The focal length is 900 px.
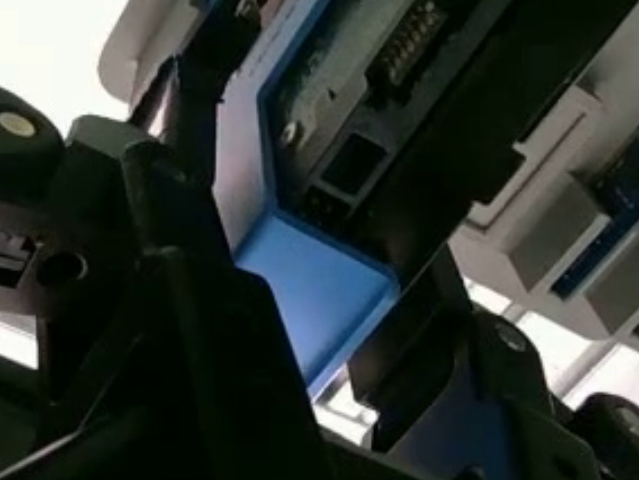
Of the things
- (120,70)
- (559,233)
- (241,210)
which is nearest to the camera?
(241,210)

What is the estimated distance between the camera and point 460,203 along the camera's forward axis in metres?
0.122

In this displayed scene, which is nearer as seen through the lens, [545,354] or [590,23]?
[590,23]

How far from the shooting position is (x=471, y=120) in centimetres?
11.5

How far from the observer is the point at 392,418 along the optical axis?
0.412 feet

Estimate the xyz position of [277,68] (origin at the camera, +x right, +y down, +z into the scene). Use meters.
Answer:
(-0.007, -0.027, 0.139)

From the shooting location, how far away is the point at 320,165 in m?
0.117

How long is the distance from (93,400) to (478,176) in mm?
58

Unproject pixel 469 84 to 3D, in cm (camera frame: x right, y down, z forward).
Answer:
(1.8, -1.9, 11.3)

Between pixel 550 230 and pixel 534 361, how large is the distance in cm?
17.9

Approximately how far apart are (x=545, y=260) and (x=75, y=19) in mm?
164

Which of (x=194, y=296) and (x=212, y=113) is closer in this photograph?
(x=194, y=296)

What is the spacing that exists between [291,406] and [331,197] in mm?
43

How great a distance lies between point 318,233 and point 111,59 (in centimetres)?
16.5

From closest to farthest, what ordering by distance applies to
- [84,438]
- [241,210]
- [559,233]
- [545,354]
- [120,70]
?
[84,438]
[241,210]
[120,70]
[559,233]
[545,354]

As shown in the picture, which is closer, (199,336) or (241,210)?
(199,336)

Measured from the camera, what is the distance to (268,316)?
9.2cm

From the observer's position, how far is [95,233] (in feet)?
0.339

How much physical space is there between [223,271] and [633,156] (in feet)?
0.734

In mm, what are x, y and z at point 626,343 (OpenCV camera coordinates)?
(101, 34, 308)

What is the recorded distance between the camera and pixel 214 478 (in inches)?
2.73

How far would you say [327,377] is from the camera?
127 mm

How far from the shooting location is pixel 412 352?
12.9 cm
